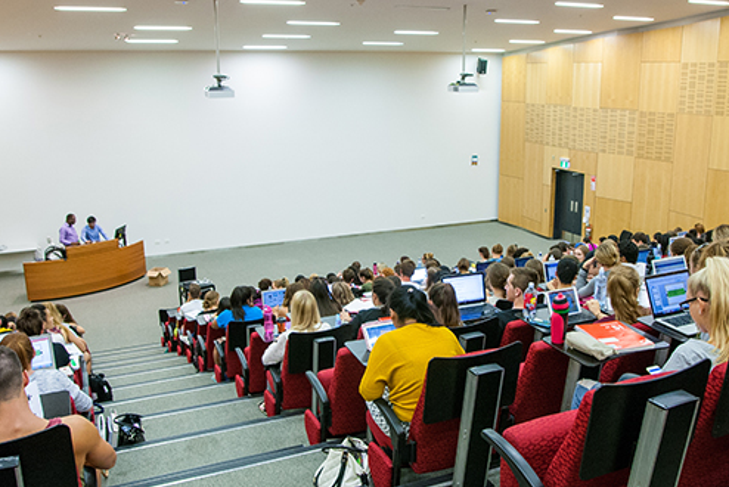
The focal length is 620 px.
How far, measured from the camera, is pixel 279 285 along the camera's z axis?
30.5ft

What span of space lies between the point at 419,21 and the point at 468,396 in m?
10.2

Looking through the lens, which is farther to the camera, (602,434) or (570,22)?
(570,22)

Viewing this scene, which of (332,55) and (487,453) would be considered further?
(332,55)

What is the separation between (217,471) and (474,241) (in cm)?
1416

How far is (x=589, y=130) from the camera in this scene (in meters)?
15.4

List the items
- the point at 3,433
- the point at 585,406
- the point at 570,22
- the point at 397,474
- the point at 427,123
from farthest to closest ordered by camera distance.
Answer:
the point at 427,123 > the point at 570,22 > the point at 397,474 > the point at 3,433 > the point at 585,406

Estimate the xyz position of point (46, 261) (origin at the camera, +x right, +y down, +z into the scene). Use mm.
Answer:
(-6723, 391, 13634)

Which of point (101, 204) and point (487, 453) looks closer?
point (487, 453)

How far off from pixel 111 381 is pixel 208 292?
170 cm

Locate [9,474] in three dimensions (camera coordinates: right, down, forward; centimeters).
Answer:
(-127, 83, 231)

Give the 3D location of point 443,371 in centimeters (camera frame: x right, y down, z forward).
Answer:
(41, 66, 318)

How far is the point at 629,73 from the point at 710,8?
9.75ft

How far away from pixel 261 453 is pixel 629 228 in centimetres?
1219

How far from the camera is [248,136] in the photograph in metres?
16.8

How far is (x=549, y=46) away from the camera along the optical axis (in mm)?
16770

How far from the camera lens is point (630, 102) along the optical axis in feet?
46.0

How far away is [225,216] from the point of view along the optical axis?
55.9ft

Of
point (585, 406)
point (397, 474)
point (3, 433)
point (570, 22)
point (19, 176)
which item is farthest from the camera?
point (19, 176)

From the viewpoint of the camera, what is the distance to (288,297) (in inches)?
268

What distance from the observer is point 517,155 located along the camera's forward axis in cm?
1849

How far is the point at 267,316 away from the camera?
6750 millimetres

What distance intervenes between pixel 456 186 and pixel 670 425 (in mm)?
17327
